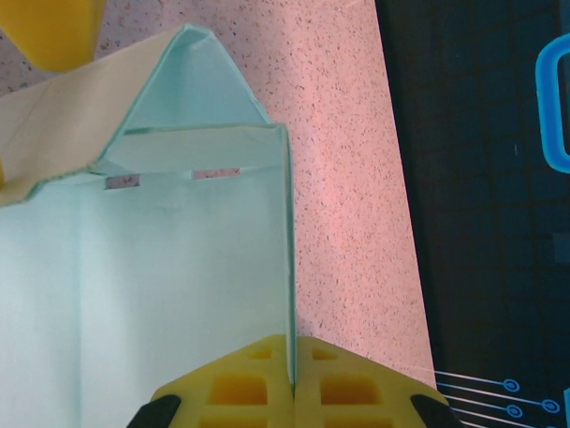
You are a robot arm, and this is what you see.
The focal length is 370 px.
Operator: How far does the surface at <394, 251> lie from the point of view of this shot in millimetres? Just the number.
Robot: 411
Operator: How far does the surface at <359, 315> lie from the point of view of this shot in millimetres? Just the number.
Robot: 342
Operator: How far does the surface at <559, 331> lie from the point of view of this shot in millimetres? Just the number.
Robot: 406
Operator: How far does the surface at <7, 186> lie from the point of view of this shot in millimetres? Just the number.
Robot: 75
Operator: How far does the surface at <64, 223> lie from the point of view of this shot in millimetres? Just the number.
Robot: 152
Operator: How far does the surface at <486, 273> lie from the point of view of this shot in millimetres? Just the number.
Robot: 439
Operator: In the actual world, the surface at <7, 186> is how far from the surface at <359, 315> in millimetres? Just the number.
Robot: 312
